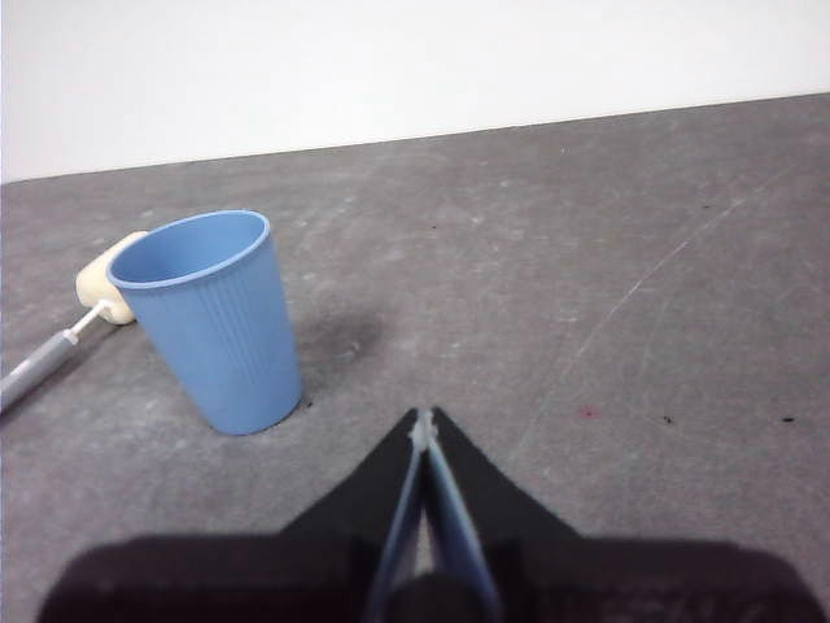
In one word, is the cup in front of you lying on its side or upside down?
Upright

Is the cup located at 222,318 nearer the camera than the object located at 71,338, or is it the reverse?
cup

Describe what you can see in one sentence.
A blue cup stands on a scuffed dark grey surface, with a cream-coloured object on a grey-handled tool partly behind it, a pale wall in the background and my gripper at the bottom.

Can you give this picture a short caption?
A blue cup and a grey-handled tool on a scuffed grey surface.

Along its longest axis, how long is the cup located at 222,318? Report lengths in cm. Number only.
12.2

